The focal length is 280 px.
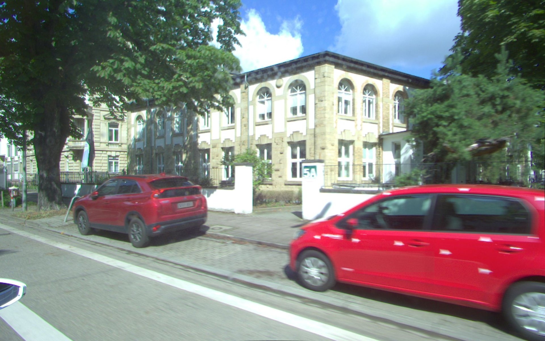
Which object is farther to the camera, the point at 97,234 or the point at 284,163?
the point at 284,163

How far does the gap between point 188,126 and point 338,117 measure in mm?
11981

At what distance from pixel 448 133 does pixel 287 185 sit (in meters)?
9.08

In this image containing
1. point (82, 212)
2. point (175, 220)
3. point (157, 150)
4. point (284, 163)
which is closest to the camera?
point (175, 220)

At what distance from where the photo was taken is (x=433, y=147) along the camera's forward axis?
13825 mm

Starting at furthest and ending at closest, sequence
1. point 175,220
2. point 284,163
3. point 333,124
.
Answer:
point 284,163
point 333,124
point 175,220

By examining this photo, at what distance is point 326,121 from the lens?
15403mm

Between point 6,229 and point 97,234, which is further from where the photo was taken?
point 6,229

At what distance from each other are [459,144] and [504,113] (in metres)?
4.32

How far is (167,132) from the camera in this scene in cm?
2349

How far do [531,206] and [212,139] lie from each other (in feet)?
63.2

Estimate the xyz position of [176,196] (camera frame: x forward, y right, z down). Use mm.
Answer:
(6682, -2321, 488)

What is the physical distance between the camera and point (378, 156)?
57.4 ft

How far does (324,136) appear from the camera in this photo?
15433mm

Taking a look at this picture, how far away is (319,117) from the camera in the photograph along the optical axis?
15.6m

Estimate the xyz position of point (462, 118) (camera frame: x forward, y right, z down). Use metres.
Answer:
(9.62, 6.56, -1.89)

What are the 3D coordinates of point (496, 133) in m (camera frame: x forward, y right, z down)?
(10.34, 8.28, -1.50)

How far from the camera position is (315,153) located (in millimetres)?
15685

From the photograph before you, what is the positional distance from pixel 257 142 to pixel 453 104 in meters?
10.9

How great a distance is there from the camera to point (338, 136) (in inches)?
627

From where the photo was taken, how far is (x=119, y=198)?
6.87 metres

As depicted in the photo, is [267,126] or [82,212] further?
[267,126]

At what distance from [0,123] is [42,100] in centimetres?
1357
